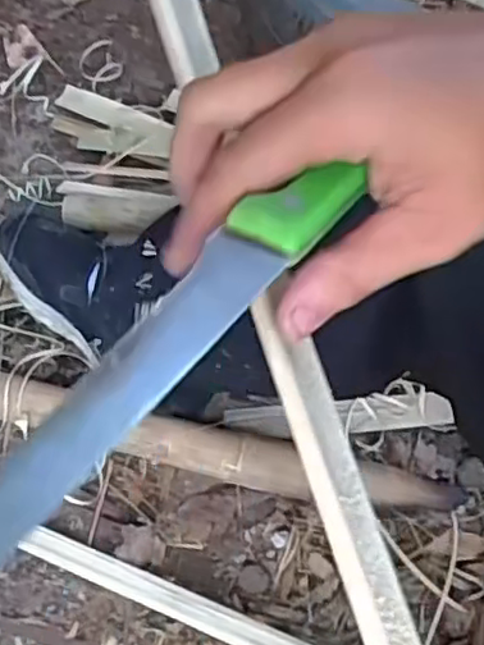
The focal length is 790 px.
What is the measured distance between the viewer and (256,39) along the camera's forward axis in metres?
1.003

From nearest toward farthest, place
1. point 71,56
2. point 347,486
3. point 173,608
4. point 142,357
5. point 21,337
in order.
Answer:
1. point 142,357
2. point 347,486
3. point 173,608
4. point 21,337
5. point 71,56

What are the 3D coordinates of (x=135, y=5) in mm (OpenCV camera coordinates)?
(-146, -431, 1061)

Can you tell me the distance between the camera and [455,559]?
674mm

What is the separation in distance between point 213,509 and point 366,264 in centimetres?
51.9

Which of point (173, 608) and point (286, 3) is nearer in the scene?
point (173, 608)

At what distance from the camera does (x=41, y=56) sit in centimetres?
99.0

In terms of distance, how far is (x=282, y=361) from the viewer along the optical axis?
9.71 inches

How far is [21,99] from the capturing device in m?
0.962

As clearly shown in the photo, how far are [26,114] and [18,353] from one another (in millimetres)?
326

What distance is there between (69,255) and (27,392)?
0.458 ft

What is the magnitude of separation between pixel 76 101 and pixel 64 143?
63 mm

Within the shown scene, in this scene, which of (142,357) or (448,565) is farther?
(448,565)

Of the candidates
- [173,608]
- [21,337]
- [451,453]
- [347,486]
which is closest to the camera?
[347,486]

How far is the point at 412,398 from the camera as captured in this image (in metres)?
0.737

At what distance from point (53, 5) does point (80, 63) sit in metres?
0.118

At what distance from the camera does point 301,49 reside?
0.231m

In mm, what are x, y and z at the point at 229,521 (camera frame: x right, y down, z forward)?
(-11, 180, 710)

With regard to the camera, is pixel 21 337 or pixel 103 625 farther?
pixel 21 337

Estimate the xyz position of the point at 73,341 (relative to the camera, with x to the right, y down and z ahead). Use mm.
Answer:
(-172, 19, 794)

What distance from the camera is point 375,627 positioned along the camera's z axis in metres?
0.230

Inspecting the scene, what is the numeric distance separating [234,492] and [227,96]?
530 mm

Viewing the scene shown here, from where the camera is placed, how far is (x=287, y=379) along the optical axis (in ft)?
0.809
